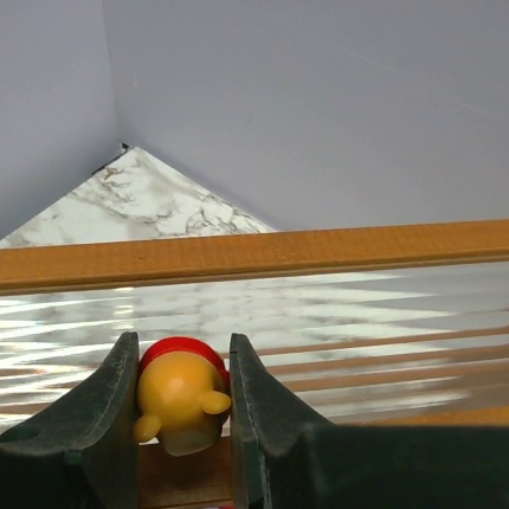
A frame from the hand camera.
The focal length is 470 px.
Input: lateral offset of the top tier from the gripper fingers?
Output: 2.1 inches to the right
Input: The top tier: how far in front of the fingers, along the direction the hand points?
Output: 1.2 inches
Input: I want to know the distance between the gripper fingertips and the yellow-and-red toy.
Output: 1.6 inches
